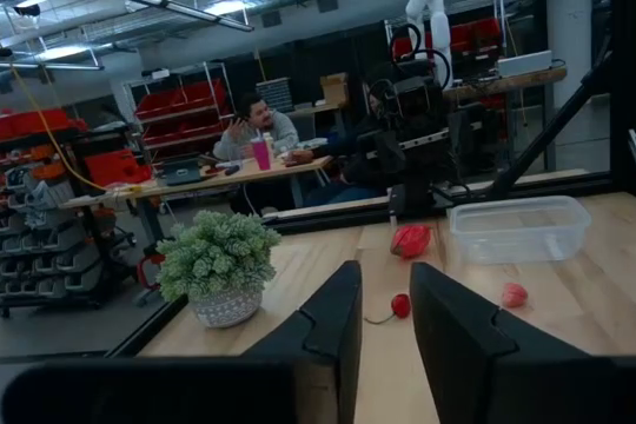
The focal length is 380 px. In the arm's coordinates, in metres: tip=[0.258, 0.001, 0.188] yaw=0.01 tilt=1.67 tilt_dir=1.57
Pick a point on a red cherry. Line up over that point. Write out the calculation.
Red cherry: pixel (399, 304)
Where the gripper would land: below the picture
Gap right in the picture ~ 0.020 m
Gap up in the picture ~ 0.299 m
Picture right, in the arm's axes = (cos(yaw), sin(yaw)) = (cos(0.01), sin(0.01)) = (1.000, 0.010)
Picture up, in the arm's axes = (-sin(yaw), cos(yaw)) = (-0.010, 1.000)
Move = gap right * picture right + gap up * picture up = 0.020 * (1.000, 0.010) + 0.299 * (-0.010, 1.000) = (0.017, 0.299) m
Goal = tip + move = (0.258, 0.001) + (0.017, 0.299) = (0.275, 0.300) m
Length of the move = sqrt(0.017**2 + 0.299**2) = 0.299 m
Lined up before the move (within 0.02 m)? 0.299 >= 0.02, so no
